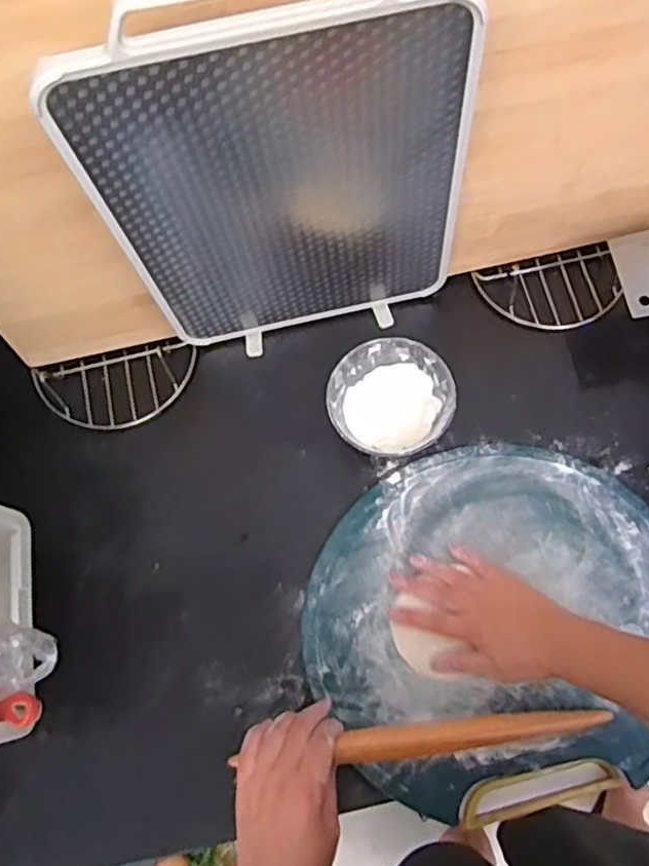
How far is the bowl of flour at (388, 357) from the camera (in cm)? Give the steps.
Opposite edges: (325, 397), (457, 397)
Actual size ≈ 13.3 cm
Apparent size = 457 − 325 = 132 px
Focal length ≈ 670 px
Depth = focal length × actual size / apparent size = 670 × 13.3 / 132 = 67.5 cm
